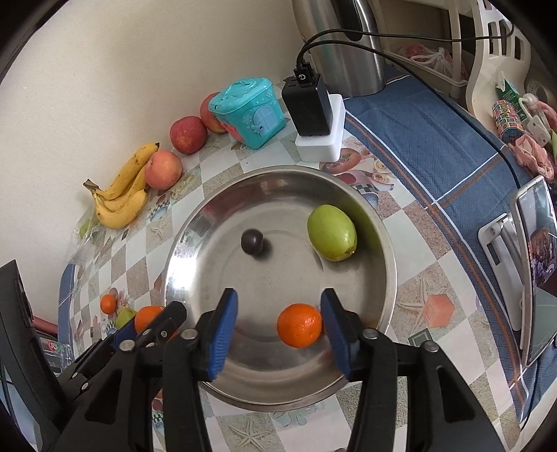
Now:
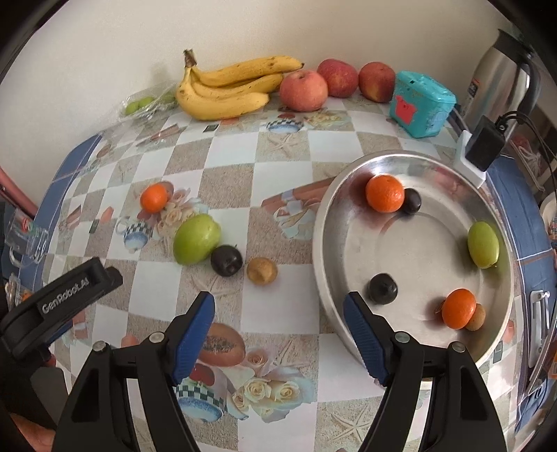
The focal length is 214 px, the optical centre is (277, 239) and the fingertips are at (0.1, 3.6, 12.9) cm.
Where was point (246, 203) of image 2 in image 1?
[147, 288]
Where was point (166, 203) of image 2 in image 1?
[116, 303]
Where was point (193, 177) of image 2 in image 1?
[123, 279]
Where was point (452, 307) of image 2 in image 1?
[282, 329]
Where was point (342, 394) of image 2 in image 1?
[229, 412]
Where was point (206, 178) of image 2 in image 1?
[128, 278]
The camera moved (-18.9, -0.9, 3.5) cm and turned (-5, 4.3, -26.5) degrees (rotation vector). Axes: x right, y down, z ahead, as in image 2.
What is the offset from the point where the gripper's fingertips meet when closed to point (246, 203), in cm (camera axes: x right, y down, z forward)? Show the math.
Match in image 1: (147, 288)
Lens distortion: too large to triangulate
Depth ~ 22.4 cm
Right of the camera = (x - centre x) * depth / focal length = (246 - 277) * 22.4 / 214 = -3.2 cm
Down from the camera = (y - centre y) * depth / focal length = (203 - 239) * 22.4 / 214 = -3.8 cm
From the fingertips = (right, down, depth) - fingertips = (-3.2, -3.8, 22.4) - (0.1, 3.6, 12.9) = (-3.3, -7.4, 9.5) cm
Between the fingers? no
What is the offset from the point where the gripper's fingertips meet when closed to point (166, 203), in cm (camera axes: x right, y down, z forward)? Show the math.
Match in image 1: (116, 303)
Lens distortion: too large to triangulate
Depth ~ 23.9 cm
Right of the camera ~ -13.9 cm
Down from the camera ~ -4.5 cm
From the fingertips = (right, down, depth) - fingertips = (-13.9, -4.5, 23.9) - (0.1, 3.6, 12.9) = (-14.0, -8.1, 11.0) cm
Between the fingers? no
